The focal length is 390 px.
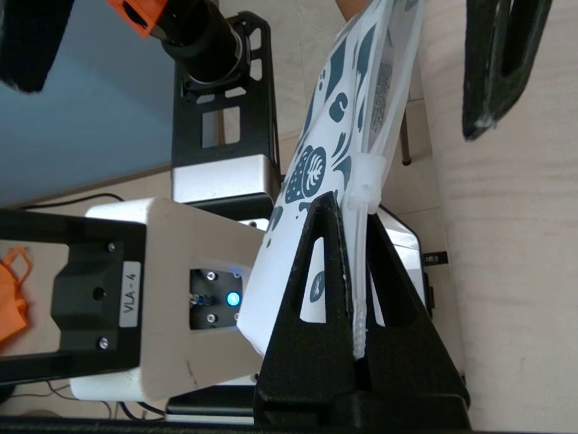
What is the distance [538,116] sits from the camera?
0.254 meters

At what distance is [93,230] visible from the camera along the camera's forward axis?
0.818 feet

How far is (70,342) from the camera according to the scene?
9.67 inches

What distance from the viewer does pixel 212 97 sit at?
1.927 feet

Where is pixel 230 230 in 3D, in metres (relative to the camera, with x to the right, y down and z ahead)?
(-0.058, 0.013, 0.391)

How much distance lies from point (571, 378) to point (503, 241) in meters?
0.086

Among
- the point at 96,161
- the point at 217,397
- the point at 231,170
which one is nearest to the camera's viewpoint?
the point at 217,397

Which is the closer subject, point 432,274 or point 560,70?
point 560,70

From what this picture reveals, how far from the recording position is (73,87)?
95.5 cm

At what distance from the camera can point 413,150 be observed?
1128mm

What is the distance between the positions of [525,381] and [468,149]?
0.155 m

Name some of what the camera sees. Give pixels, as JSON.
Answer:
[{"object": "bag", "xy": [335, 120]}]

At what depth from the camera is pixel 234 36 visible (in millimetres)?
545

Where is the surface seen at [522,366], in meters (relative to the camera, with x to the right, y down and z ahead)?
(0.140, 0.089, 0.225)

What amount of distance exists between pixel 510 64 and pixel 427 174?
3.433 feet

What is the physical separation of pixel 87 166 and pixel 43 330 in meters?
0.686

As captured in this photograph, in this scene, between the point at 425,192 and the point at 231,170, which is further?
the point at 425,192

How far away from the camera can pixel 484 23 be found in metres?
0.110
